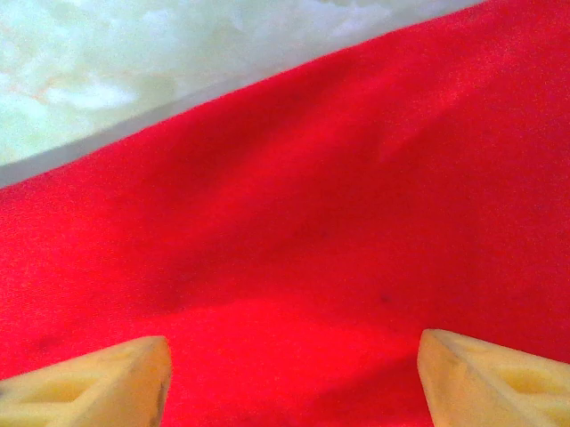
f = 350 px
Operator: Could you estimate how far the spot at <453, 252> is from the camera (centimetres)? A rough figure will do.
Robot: 10 centimetres
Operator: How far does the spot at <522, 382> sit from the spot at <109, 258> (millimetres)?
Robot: 117 millimetres
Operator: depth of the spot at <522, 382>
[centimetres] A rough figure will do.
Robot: 7 centimetres
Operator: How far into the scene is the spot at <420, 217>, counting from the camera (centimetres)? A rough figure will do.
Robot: 10 centimetres
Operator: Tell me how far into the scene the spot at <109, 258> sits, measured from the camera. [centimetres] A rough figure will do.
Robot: 11 centimetres
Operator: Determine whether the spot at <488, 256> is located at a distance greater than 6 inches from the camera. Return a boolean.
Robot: False
